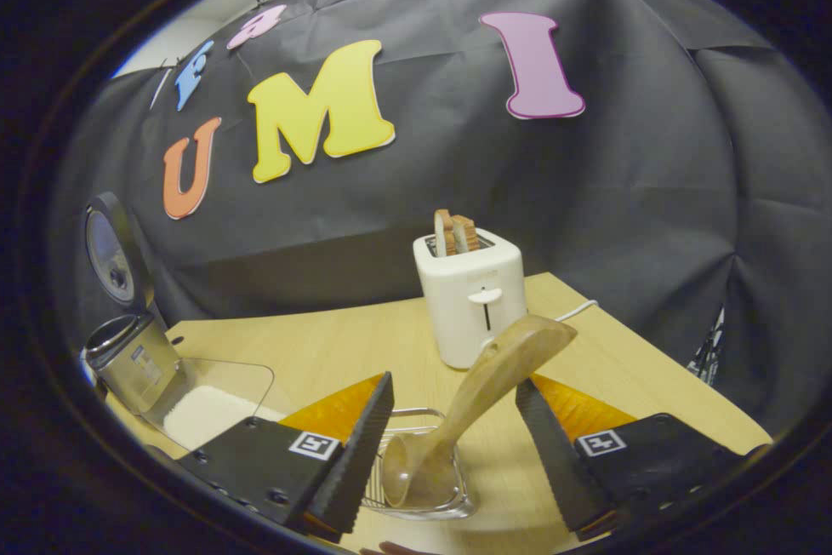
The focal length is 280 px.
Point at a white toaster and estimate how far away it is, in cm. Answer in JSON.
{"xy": [470, 291], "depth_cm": 30.9}
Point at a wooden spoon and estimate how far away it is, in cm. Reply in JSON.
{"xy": [497, 368], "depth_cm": 10.8}
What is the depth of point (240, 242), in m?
0.528
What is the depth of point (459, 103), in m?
0.409
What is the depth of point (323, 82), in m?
0.402
